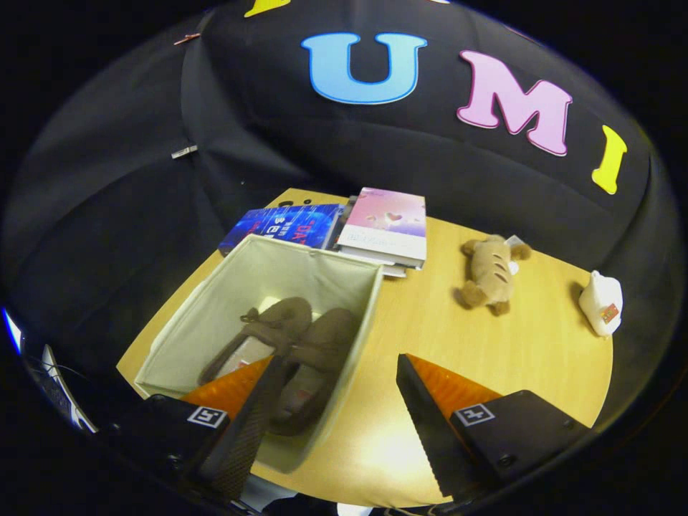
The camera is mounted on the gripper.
| depth reading for the open pale fabric storage box at x=352, y=326 (inches) | 13 |
| depth to the pink book at x=385, y=226 (inches) | 18 |
| more distant of the spot at x=381, y=371 / the brown plush toy at x=490, y=274 | brown plush toy at x=490, y=274 |
| the blue book at x=284, y=226 depth beyond the table at x=524, y=358 (inches) | 8 |
| which farther the spot at x=509, y=275 vs the spot at x=325, y=282 | spot at x=509, y=275 |
| camera depth of the spot at x=456, y=402 (inches) | 3 |
